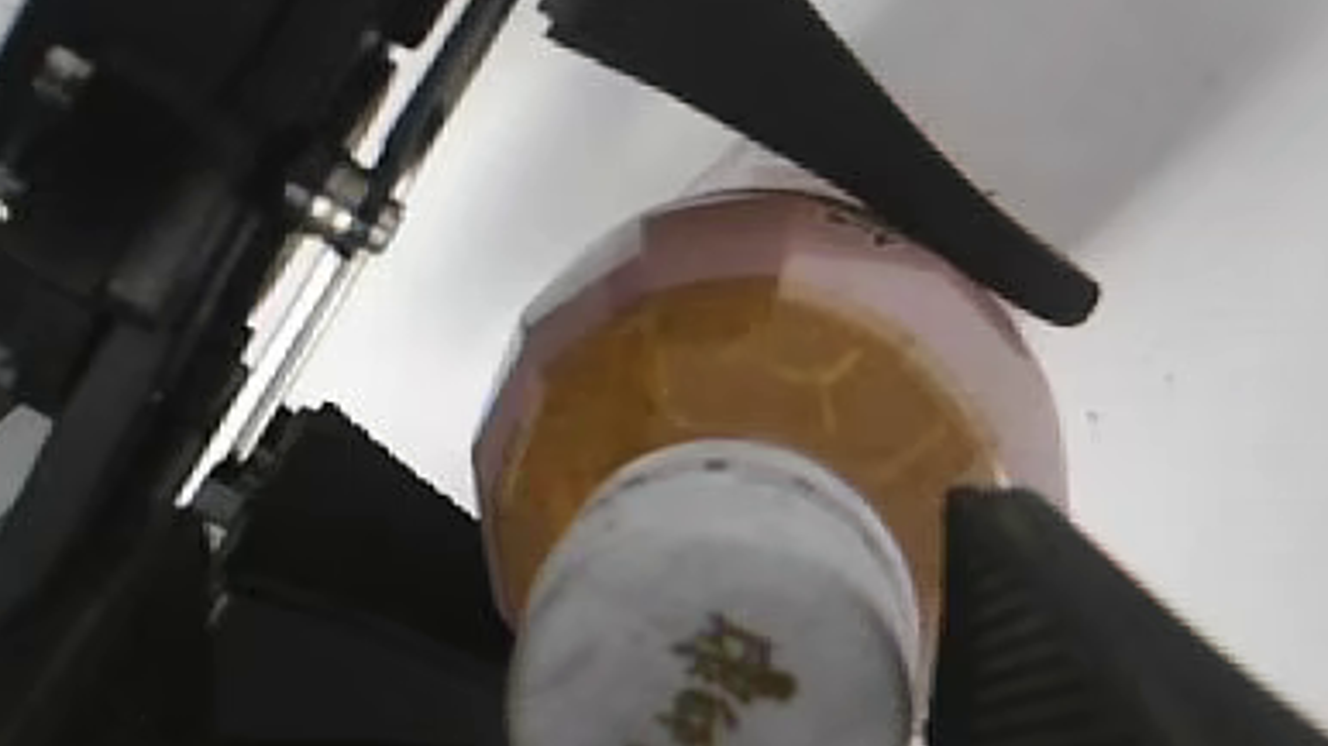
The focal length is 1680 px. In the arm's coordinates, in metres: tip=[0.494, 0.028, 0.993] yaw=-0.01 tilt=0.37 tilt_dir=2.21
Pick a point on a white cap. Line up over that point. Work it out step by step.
White cap: pixel (717, 651)
Spot straight below the gripper: (577, 622)
Gap right in the picture ≈ 0.010 m
Gap up in the picture ≈ -0.001 m
Picture right, in the arm's axes = (cos(yaw), sin(yaw)) = (cos(-0.01), sin(-0.01)) = (1.000, -0.010)
Picture up, in the arm's axes = (-sin(yaw), cos(yaw)) = (0.010, 1.000)
Move = gap right · picture right + gap up · picture up = 0.010 · (1.000, -0.010) + (-0.001) · (0.010, 1.000) = (0.010, -0.001) m
Target = tip + move = (0.494, 0.028) + (0.010, -0.001) = (0.504, 0.027) m
Length of the move = √(0.010² + (-0.001)²) = 0.010 m
Lined up already (within 0.02 m)? 0.010 < 0.02, so yes
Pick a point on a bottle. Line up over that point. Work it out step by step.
Bottle: pixel (741, 410)
Spot straight below the gripper: (577, 622)
Gap right in the picture ≈ 0.007 m
Gap up in the picture ≈ 0.008 m
Picture right, in the arm's axes = (cos(yaw), sin(yaw)) = (cos(-0.01), sin(-0.01)) = (1.000, -0.010)
Picture up, in the arm's axes = (-sin(yaw), cos(yaw)) = (0.010, 1.000)
Move = gap right · picture right + gap up · picture up = 0.007 · (1.000, -0.010) + 0.008 · (0.010, 1.000) = (0.007, 0.008) m
Target = tip + move = (0.494, 0.028) + (0.007, 0.008) = (0.501, 0.036) m
Length of the move = √(0.007² + 0.008²) = 0.011 m
Lined up already (within 0.02 m)? 0.011 < 0.02, so yes
